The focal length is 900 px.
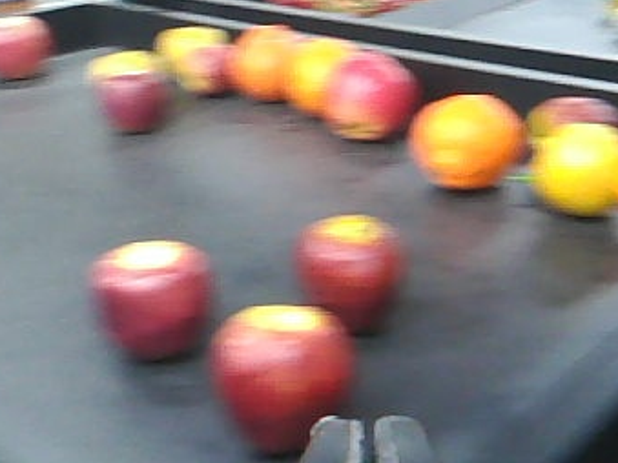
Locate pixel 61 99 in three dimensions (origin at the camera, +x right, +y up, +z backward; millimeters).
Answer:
(-338, 180, -1268)

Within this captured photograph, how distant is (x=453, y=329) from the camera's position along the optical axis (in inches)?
25.60

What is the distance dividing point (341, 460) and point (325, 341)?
0.41 meters

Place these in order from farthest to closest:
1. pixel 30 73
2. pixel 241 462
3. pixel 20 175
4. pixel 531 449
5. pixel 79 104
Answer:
pixel 30 73 > pixel 79 104 > pixel 20 175 > pixel 241 462 > pixel 531 449

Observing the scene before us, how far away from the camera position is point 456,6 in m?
1.55

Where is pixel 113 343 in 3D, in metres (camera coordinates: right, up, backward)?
(-0.141, -0.082, -0.662)

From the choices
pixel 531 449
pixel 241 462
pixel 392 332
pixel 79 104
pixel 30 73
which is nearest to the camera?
pixel 531 449

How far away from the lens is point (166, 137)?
1089 mm

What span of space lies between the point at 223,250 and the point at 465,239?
0.21m

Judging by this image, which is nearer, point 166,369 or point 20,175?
point 166,369

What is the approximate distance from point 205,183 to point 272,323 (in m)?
0.45

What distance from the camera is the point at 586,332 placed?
19.85 inches

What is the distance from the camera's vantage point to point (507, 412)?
0.44 meters

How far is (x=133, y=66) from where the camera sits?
115.1 cm

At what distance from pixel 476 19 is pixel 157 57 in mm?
553

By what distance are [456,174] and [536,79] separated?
8.16 inches

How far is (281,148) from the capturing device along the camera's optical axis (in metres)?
1.03

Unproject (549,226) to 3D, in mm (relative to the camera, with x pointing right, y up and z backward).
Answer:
(215, 4, -797)

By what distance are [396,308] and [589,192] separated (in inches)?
8.78

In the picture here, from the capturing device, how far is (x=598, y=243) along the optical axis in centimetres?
76.0

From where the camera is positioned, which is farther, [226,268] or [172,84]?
[172,84]

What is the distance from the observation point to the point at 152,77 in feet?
3.62

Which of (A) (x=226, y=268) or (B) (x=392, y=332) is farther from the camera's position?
(A) (x=226, y=268)
